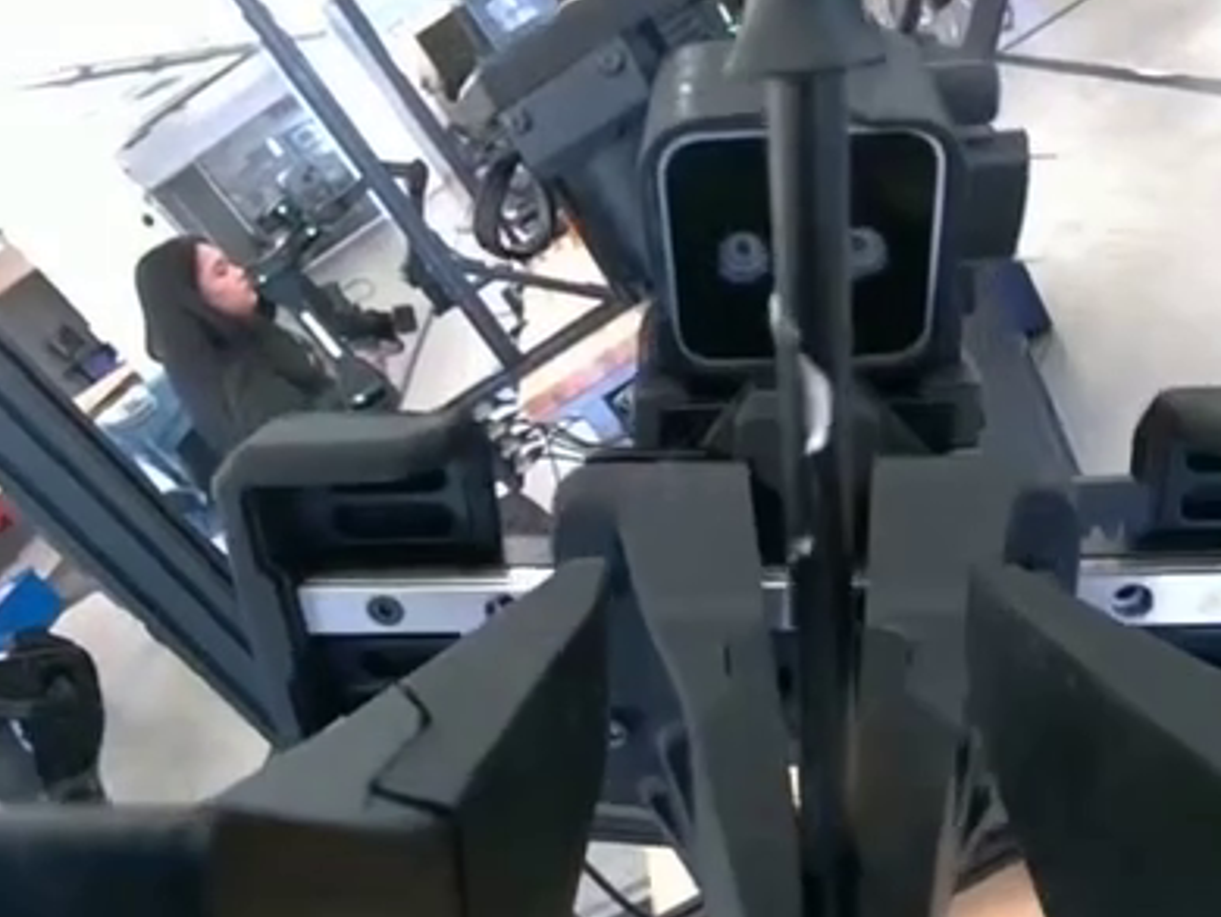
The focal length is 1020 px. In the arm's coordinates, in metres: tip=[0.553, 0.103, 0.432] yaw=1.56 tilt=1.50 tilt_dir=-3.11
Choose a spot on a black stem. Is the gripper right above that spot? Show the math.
Black stem: at (831, 909)
Spot straight below the gripper: (891, 724)
Error right in the picture ≈ -0.012 m
Error up in the picture ≈ -0.018 m
Picture right, in the arm's axes = (cos(yaw), sin(yaw)) = (cos(1.56), sin(1.56)) = (0.011, 1.000)
Picture up, in the arm's axes = (-sin(yaw), cos(yaw)) = (-1.000, 0.011)
Move = error right × picture right + error up × picture up = -0.012 × (0.011, 1.000) + (-0.018) × (-1.000, 0.011) = (0.018, -0.012) m
Goal = tip + move = (0.553, 0.103) + (0.018, -0.012) = (0.571, 0.091) m
Distance to move = √(0.018² + (-0.012)²) = 0.022 m
Lined up (within 0.02 m)? 0.022 ≥ 0.02, so no
